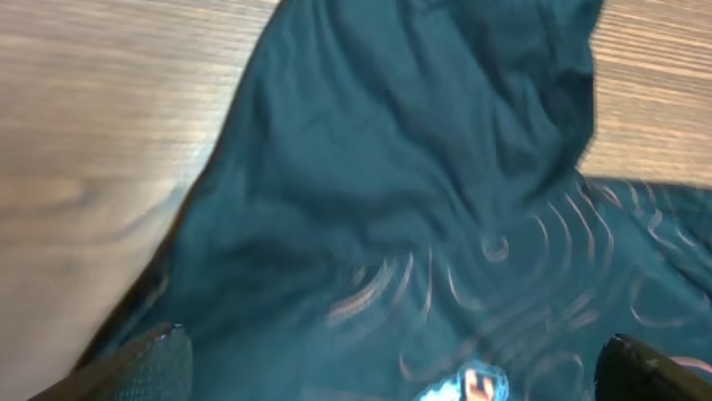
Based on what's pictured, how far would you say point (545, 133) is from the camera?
29.0 cm

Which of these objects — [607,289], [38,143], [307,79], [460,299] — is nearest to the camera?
[38,143]

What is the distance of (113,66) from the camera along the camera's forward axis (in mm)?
226

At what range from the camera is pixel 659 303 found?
12.49 inches

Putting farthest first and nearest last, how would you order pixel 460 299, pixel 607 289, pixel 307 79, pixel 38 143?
1. pixel 607 289
2. pixel 460 299
3. pixel 307 79
4. pixel 38 143

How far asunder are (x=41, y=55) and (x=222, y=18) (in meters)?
0.076

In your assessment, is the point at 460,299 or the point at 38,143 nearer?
the point at 38,143

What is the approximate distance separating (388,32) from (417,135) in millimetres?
56

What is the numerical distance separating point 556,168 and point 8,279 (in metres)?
0.274

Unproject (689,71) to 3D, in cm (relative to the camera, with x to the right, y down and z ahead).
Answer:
(22.6, -8.7, 32.1)

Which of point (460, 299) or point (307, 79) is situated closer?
point (307, 79)

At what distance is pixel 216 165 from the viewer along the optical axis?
23.9cm

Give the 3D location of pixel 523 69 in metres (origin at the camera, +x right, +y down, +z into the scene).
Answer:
(0.097, -0.076, 0.284)

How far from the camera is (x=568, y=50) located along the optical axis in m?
0.293

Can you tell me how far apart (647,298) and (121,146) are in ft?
1.027

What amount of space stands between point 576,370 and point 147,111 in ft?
0.898

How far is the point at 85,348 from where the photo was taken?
0.227 metres

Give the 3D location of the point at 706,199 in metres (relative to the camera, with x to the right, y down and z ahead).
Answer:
(0.240, 0.000, 0.328)

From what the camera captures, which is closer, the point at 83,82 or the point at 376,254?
the point at 83,82

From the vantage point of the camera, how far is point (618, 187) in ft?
1.005

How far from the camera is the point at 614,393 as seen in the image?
8.7cm

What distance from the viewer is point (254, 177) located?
0.244m

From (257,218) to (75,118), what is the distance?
0.286 ft
